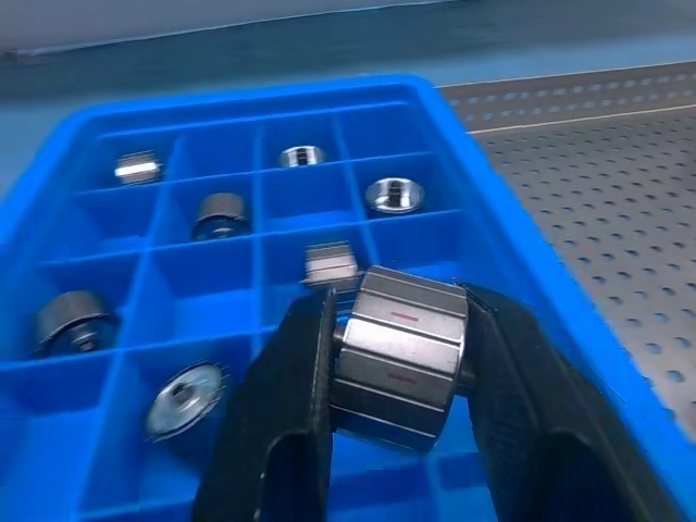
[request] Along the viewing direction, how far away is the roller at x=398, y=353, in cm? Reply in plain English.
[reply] The camera is separated from the roller at x=398, y=353 by 7.7 centimeters.
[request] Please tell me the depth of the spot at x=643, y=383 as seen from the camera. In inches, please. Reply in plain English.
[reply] In camera coordinates, the spot at x=643, y=383 has a depth of 4.6 inches.
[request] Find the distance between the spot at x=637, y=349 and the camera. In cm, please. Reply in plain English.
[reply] The camera is separated from the spot at x=637, y=349 by 21.1 centimeters.
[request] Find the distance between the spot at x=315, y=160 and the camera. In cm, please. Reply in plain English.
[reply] Looking through the camera, the spot at x=315, y=160 is about 26.4 centimeters away.
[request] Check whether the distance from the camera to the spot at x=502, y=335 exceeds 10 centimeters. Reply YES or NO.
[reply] NO
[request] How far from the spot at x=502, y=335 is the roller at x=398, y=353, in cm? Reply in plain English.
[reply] The straight-line distance between the roller at x=398, y=353 and the spot at x=502, y=335 is 1.8 centimeters.
